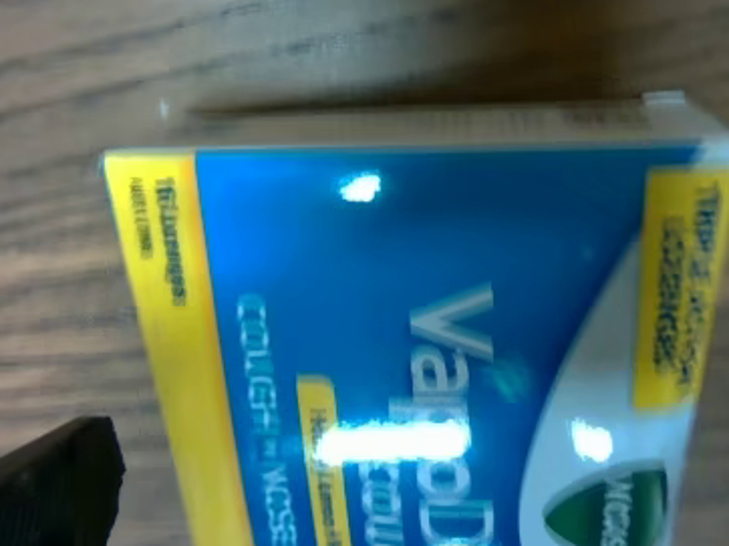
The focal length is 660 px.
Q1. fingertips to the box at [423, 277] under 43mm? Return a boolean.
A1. true

